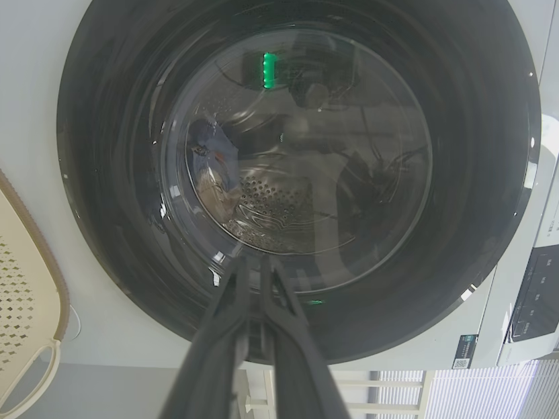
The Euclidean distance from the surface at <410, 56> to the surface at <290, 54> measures 110 millimetres.
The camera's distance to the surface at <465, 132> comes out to 306 millimetres.
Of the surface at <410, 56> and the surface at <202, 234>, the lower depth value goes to the surface at <410, 56>.
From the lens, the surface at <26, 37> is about 303 millimetres away.
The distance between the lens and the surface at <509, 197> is 310 millimetres.
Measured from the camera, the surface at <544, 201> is 352 millimetres away.
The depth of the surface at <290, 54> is 315 millimetres.
